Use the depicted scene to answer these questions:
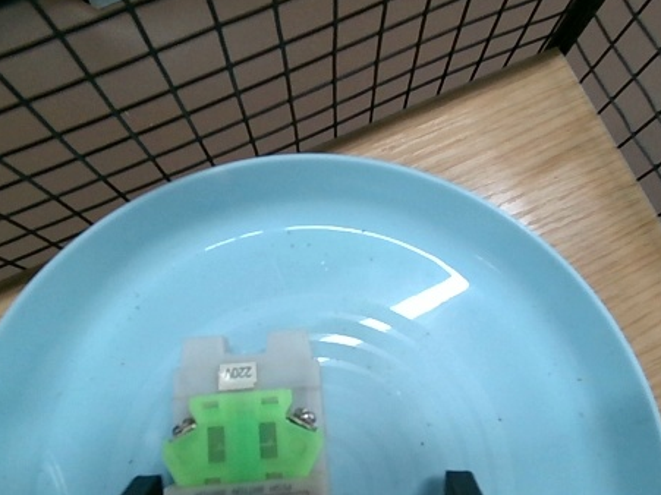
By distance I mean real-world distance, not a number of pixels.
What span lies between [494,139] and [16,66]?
31.6 centimetres

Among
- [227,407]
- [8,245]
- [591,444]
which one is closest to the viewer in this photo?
[227,407]

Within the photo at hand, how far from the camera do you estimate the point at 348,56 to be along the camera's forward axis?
36.9cm

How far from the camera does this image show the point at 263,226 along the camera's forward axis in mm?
167

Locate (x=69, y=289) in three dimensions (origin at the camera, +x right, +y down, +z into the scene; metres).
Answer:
(-0.070, 0.011, 0.153)

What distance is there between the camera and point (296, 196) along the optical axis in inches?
6.54

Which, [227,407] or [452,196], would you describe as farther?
[452,196]

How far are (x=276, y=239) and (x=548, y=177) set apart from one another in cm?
9.0

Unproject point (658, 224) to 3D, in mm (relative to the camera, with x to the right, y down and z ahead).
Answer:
(107, -7, 182)

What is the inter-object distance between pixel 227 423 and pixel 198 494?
0.017 m

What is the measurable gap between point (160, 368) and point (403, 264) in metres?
0.076

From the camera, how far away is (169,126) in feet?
1.166

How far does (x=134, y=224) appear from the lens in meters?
0.155

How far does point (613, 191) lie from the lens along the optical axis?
0.183 metres

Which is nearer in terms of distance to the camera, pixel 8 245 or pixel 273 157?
pixel 273 157

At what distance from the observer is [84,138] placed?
353 mm

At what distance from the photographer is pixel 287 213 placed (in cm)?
16.7
